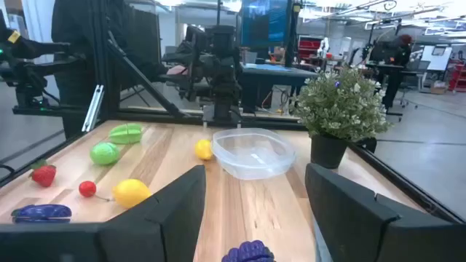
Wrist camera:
The horizontal and vertical correction to target the red strawberry @ 42,175 is 13.0 inches to the left and 5.8 inches down.
The displacement from the fingertips to the yellow fruit @ 132,192 in the end-effector frame is 6.3 inches to the left, 5.8 inches down and 7.7 inches forward.
Measured left/right from the fingertips, the green ball @ 104,152 sits 10.4 inches to the left.
For the fingertips to be even with the red strawberry @ 42,175, the arm must advance 9.6 inches.
The approach depth from the fingertips to the green ball @ 104,152 is about 12.6 inches.
